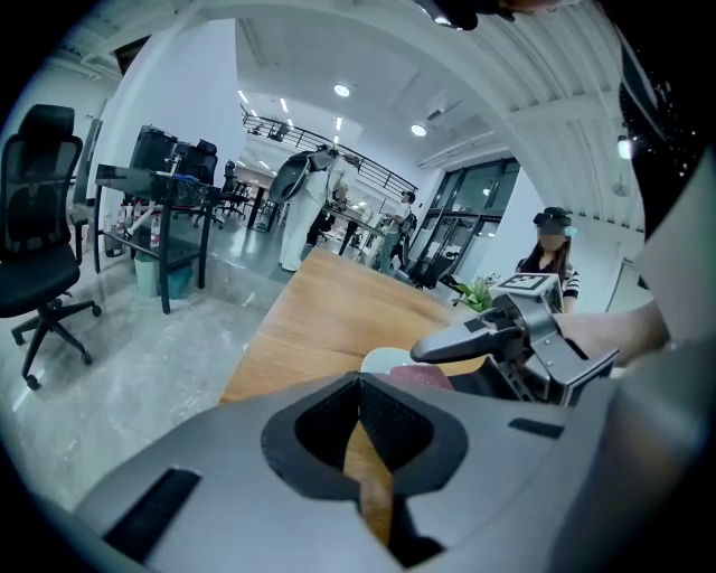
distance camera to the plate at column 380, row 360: 22.1 centimeters
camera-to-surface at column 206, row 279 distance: 129.7 centimeters
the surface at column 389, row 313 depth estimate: 43.4 centimeters
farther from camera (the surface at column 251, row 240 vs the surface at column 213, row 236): the surface at column 251, row 240
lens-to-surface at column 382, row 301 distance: 50.2 centimeters
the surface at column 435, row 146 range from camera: 460.9 centimeters
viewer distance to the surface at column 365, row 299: 45.6 centimeters
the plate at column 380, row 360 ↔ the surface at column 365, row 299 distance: 24.6 centimeters
